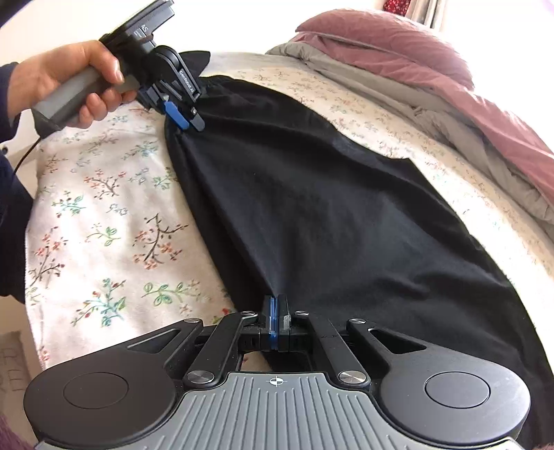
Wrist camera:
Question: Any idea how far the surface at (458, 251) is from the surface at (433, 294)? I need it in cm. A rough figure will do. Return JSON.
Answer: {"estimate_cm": 8}

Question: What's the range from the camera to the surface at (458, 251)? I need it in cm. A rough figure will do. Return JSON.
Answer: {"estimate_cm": 22}

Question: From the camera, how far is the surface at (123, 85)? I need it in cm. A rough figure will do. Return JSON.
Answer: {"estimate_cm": 21}

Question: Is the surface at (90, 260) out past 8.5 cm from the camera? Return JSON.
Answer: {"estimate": true}

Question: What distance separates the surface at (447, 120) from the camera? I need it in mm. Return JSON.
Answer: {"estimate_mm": 506}

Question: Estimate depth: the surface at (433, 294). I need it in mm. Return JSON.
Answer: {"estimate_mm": 185}

